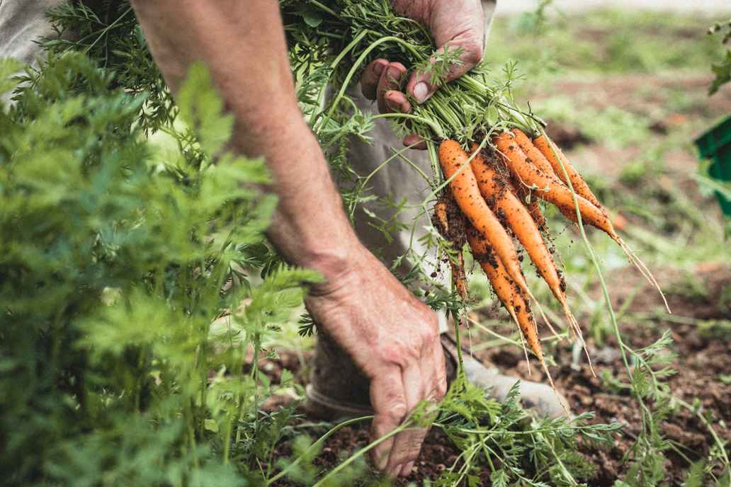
Question: From where the camera stands, is the bunch of carrot at (516, 216) or point (268, 2) closer?
Answer: Point (268, 2)

Question: From where the camera stands, is the shoe or the carrot at (521, 227) closer?
Answer: The carrot

Question: From where the camera stands, is point (400, 73) or point (129, 361) closer?
Answer: Point (129, 361)

